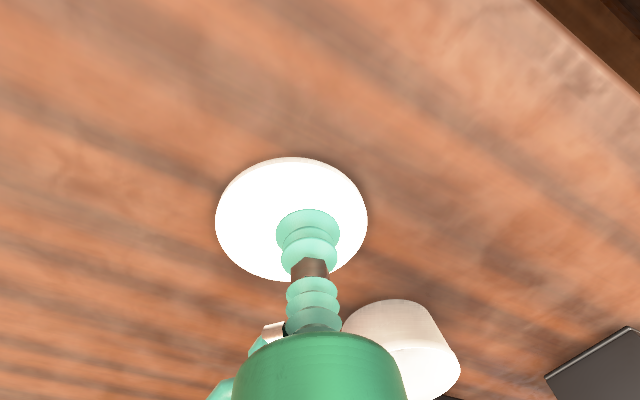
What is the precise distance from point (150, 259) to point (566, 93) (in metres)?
0.324

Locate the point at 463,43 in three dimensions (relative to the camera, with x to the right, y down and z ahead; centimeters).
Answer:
(8.3, -9.1, 18.7)

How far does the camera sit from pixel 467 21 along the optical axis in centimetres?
18.1

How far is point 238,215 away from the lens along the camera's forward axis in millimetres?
234

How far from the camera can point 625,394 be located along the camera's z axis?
0.345m

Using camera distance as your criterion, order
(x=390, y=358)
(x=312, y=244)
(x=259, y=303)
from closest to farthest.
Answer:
(x=390, y=358) < (x=312, y=244) < (x=259, y=303)

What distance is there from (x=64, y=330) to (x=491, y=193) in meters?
0.397

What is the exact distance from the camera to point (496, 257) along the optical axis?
0.289 metres

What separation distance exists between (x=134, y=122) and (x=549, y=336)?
46.2 centimetres

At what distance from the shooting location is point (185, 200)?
23.2 cm

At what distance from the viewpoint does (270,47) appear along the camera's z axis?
0.181 metres

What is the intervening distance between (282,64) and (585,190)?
25.1 cm

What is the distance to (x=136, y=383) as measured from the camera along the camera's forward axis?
36.1 centimetres

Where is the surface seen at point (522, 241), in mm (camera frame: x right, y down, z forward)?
(177, 36, 281)

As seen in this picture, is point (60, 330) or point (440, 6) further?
point (60, 330)

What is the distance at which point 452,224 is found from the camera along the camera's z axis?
10.39 inches

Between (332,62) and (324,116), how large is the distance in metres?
0.032

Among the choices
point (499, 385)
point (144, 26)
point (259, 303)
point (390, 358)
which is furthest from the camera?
point (499, 385)

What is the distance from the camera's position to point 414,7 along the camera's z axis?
0.175 m

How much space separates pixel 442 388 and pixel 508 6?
319mm

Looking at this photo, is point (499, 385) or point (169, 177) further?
point (499, 385)

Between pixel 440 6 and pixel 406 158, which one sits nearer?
pixel 440 6

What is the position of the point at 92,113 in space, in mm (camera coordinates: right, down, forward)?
(-137, -52, 194)
